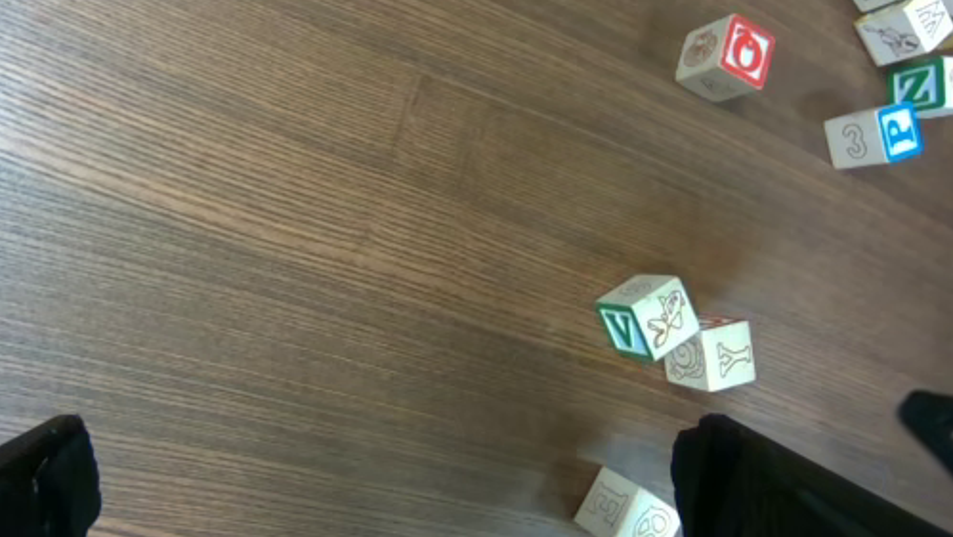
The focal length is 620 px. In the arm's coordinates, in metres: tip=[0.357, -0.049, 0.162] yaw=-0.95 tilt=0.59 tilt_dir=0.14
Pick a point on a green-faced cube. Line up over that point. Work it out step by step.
Green-faced cube: at (646, 312)
Where the gripper would land: (268, 332)
Offset right in the image ≈ 0.167 m
Offset up in the image ≈ 0.008 m
Image right, in the arm's axes = (cos(yaw), sin(yaw)) = (cos(-0.95), sin(-0.95)) = (0.582, -0.813)
Image up, in the arm's axes = (-sin(yaw), cos(yaw)) = (0.813, 0.582)
Move = offset right × image right + offset up × image up = 0.167 × (0.582, -0.813) + 0.008 × (0.813, 0.582) = (0.104, -0.131) m
New position = tip + move = (0.357, -0.049) + (0.104, -0.131) = (0.461, -0.180) m
Length of the move = √(0.104² + (-0.131)²) = 0.167 m
Already lined up (within 0.02 m)? 0.167 ≥ 0.02, so no
